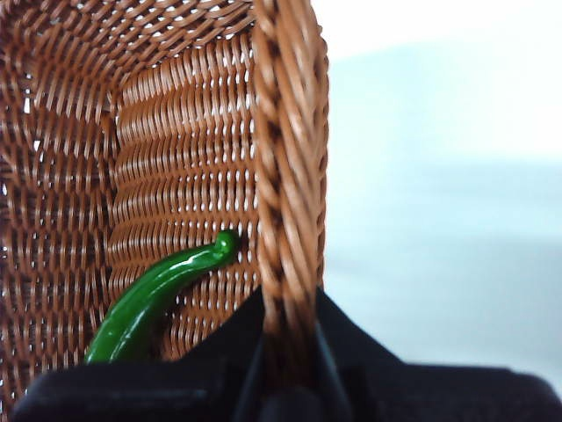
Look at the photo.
Operator: Tell me the distance between the point at (197, 82) and the point at (428, 312). In centimetres, please. A rough figure will do.
Robot: 19cm
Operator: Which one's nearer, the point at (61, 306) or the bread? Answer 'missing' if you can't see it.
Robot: missing
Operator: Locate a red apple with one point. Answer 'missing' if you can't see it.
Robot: missing
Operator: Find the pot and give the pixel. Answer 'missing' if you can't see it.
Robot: missing
